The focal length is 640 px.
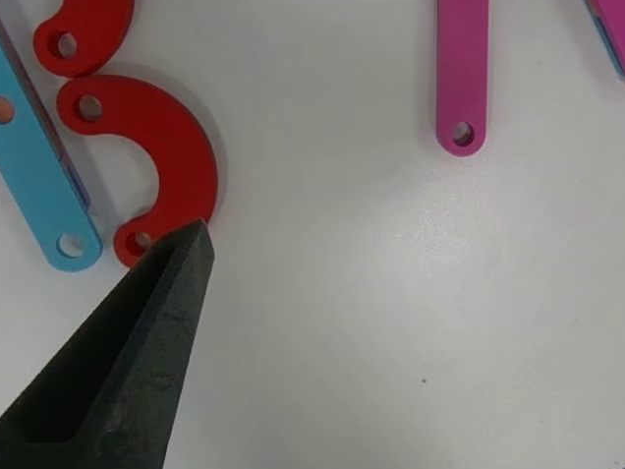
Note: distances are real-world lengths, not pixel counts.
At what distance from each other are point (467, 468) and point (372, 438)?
0.152 ft

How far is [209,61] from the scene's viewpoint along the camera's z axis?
0.239m

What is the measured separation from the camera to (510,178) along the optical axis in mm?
245

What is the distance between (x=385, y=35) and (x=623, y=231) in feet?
0.410

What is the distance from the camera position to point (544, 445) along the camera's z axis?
27.1cm

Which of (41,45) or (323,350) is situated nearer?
(41,45)

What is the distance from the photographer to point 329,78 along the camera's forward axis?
239 millimetres

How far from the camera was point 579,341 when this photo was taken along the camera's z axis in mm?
259

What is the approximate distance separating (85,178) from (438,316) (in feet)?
0.478

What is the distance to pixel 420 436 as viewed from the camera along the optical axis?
27.1 centimetres

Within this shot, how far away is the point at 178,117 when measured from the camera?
238 millimetres

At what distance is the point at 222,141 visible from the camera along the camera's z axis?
0.807 feet

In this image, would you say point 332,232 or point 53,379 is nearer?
point 53,379

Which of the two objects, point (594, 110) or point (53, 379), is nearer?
point (53, 379)

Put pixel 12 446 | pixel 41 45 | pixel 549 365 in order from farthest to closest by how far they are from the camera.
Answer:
pixel 549 365 → pixel 41 45 → pixel 12 446

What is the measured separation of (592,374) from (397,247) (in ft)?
0.347

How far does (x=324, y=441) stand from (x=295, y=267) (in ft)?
0.260

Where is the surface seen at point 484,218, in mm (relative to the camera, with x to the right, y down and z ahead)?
(70, -6, 249)

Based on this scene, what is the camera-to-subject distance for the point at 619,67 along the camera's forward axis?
9.19 inches

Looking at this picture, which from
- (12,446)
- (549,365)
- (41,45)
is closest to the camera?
(12,446)

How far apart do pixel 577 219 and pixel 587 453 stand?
11.1cm

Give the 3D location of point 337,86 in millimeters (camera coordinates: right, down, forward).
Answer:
(10, -55, 240)

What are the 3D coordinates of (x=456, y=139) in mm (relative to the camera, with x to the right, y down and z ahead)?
(56, -37, 241)
